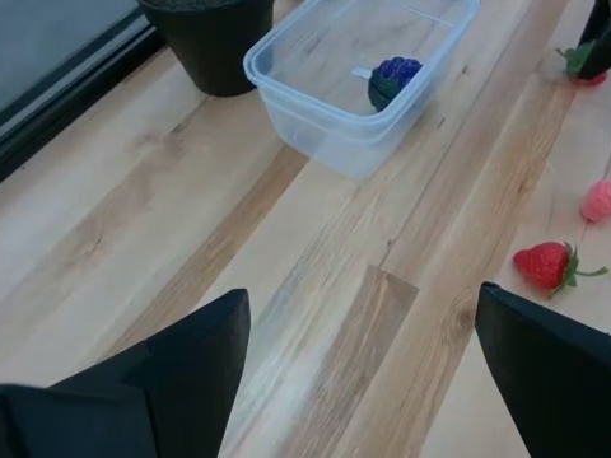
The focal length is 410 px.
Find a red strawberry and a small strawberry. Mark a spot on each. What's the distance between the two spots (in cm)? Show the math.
Red strawberry: at (545, 262), depth ≈ 27.3 cm
Small strawberry: at (577, 55), depth ≈ 37.2 cm
Gap across the image ≈ 20.0 cm
Depth gap = 37.2 - 27.3 = 9.9 cm
Straight-line distance = sqrt(gap across the image^2 + depth gap^2) = sqrt(20.0^2 + 9.9^2) = 22.3 cm
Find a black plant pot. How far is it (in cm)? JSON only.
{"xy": [211, 33], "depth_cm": 32.7}
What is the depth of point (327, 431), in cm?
24.9
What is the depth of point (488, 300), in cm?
9.9
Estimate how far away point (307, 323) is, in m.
0.283
